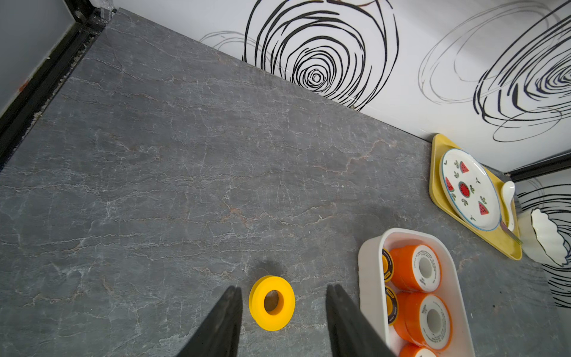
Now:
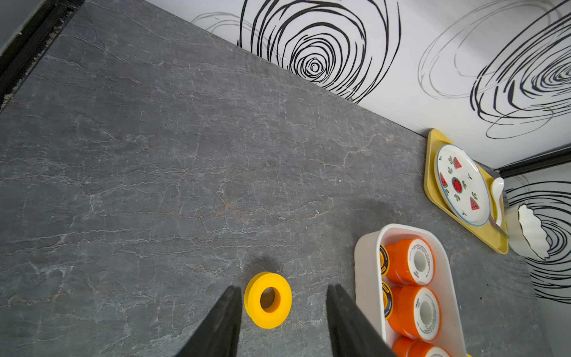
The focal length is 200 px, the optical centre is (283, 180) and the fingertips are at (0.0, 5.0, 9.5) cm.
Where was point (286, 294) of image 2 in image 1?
[289, 298]
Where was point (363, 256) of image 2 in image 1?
[366, 261]
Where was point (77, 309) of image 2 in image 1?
[94, 308]
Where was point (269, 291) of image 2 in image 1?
[272, 294]
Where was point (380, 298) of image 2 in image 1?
[383, 303]
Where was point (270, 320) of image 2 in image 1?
[274, 323]
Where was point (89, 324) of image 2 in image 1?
[104, 322]
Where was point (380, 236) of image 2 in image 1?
[383, 240]
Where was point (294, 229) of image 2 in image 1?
[297, 234]
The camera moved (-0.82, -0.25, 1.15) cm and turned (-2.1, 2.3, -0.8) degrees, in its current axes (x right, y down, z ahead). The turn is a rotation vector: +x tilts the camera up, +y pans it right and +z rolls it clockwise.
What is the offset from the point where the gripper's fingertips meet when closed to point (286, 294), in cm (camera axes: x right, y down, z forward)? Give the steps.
In image 1: (289, 298)
Lens distortion: small
With the camera's turn undone = (289, 298) rotated by (2.1, -2.3, 0.8) degrees = (279, 288)
Parallax in x = 279 − 286 = -7 px, too small to triangulate
Depth ≈ 25.8 cm
Right of the camera ≈ 0.3 cm
Down from the camera ≈ 13.8 cm
From the fingertips = (right, down, depth) − fingertips = (0.3, 13.8, 25.8) − (0.0, 5.0, 9.5) = (0.3, 8.8, 16.3) cm
Would closing now pinch that exact spot? no
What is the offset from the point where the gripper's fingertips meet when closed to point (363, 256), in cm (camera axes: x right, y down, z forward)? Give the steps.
In image 1: (366, 261)
Lens distortion: small
With the camera's turn undone = (366, 261) rotated by (2.1, -2.3, 0.8) degrees = (355, 252)
Parallax in x = 355 − 363 = -8 px, too small to triangulate
Depth ≈ 31.4 cm
Right of the camera ≈ 12.6 cm
Down from the camera ≈ 11.1 cm
From the fingertips = (right, down, depth) − fingertips = (12.6, 11.1, 31.4) − (0.0, 5.0, 9.5) = (12.6, 6.1, 21.9) cm
Would closing now pinch that exact spot? no
